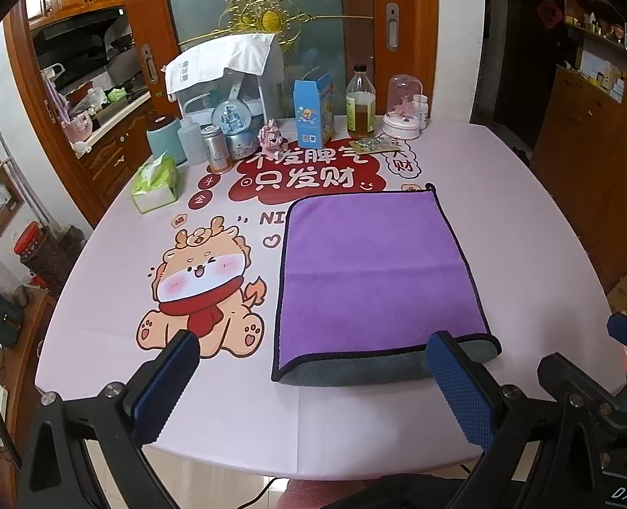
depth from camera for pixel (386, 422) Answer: About 25.8 centimetres from the camera.
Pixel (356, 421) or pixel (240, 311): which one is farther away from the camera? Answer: Pixel (240, 311), I'd say.
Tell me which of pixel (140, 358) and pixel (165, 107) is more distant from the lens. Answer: Pixel (165, 107) is further away.
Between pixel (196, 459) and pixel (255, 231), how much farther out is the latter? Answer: By about 22.9 centimetres.
